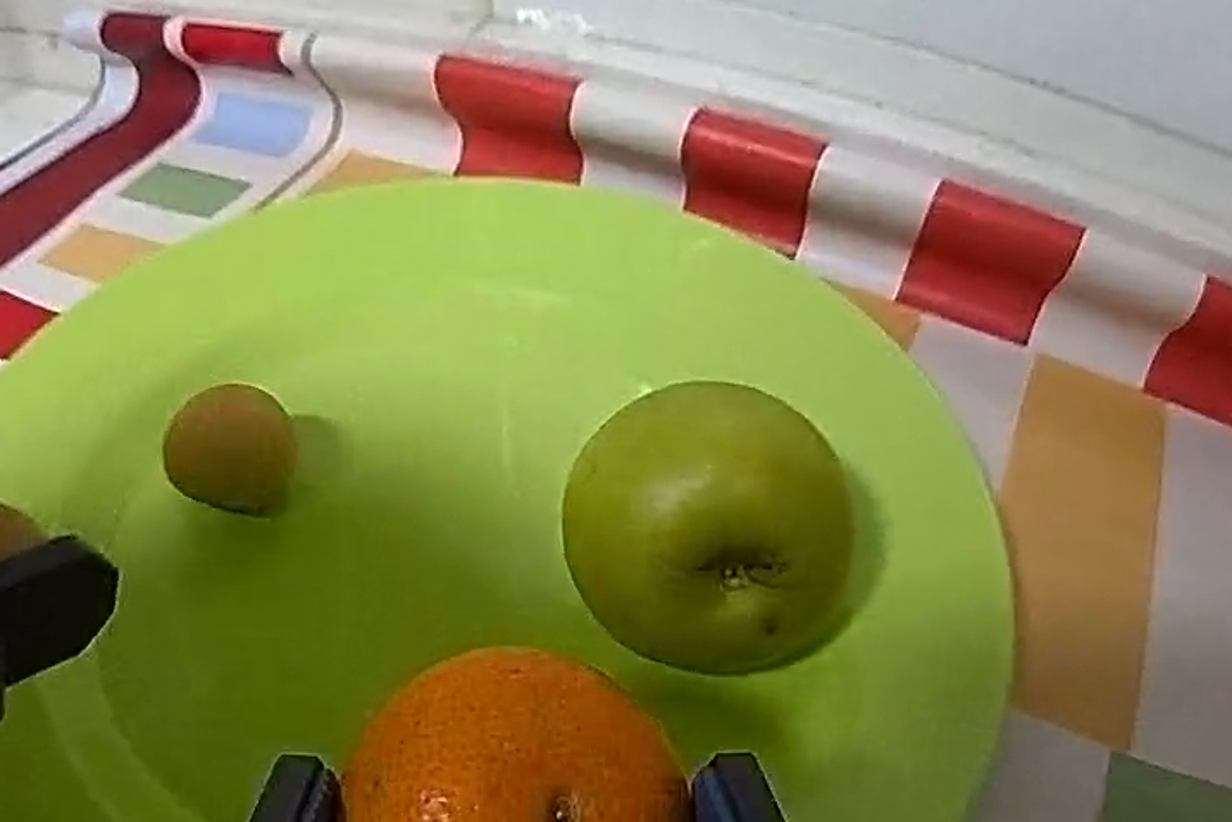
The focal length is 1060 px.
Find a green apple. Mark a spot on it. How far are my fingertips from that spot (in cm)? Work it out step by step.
Where the fingertips would meet: pixel (526, 788), depth ~ 12.9 cm
Green apple: pixel (709, 526), depth ~ 16.2 cm
Ahead = object depth - fingertip depth = 16.2 - 12.9 = 3.3 cm
Right of the fingertips ~ 2.8 cm
Down from the fingertips ~ -3.2 cm
Distance = sqrt(ahead**2 + right**2 + down**2) = sqrt(3.3**2 + 2.8**2 + (-3.2)**2) = 5.4 cm
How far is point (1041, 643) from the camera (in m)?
0.194
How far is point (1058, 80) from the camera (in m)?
0.223
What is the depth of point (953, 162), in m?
0.238
